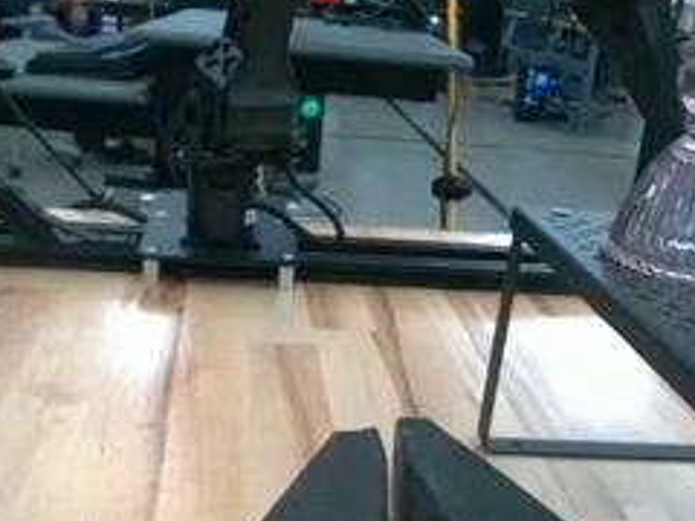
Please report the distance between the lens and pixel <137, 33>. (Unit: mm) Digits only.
1206
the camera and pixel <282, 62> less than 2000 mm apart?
Yes.
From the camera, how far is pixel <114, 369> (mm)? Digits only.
578
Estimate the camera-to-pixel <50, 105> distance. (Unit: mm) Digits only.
1210
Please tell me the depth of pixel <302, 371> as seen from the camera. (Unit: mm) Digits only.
601
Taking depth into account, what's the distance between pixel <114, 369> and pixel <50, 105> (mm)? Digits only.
728
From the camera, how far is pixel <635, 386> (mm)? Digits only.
625
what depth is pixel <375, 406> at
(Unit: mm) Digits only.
565
